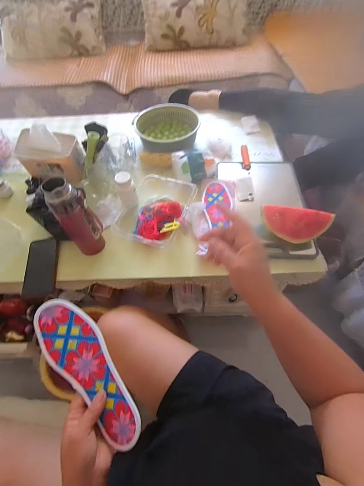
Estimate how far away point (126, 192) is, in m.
0.639
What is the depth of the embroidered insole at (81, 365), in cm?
37.2
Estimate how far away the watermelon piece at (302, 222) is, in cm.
57.8
